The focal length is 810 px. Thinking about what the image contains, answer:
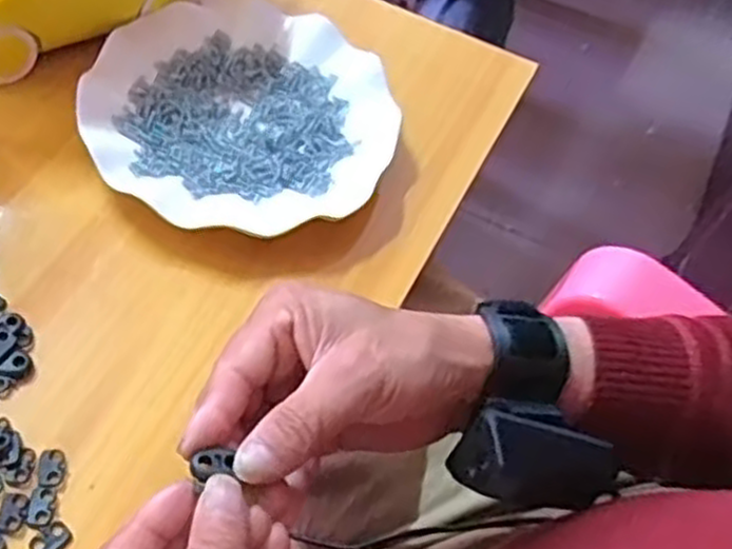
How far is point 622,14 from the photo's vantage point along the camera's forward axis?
5.357 feet

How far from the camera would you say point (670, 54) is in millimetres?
1565

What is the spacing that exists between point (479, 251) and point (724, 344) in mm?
782

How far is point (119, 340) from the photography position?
40.4cm

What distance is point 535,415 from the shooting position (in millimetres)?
360

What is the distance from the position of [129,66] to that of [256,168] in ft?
0.345

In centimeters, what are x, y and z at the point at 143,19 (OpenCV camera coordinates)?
(-14.3, -16.4, 51.1)

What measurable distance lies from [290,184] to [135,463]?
0.184 meters

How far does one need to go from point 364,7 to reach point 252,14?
0.102m

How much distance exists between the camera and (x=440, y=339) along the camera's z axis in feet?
1.151

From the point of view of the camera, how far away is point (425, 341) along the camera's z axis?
1.130ft

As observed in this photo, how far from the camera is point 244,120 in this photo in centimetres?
49.7

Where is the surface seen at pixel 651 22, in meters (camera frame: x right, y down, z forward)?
(0.490, -0.447, 1.603)

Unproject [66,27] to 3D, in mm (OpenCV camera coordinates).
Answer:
(-186, -154, 486)

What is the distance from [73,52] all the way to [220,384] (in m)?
0.284

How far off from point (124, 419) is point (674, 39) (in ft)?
4.694

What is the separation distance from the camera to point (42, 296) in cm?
40.8

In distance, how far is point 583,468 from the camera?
35.0cm
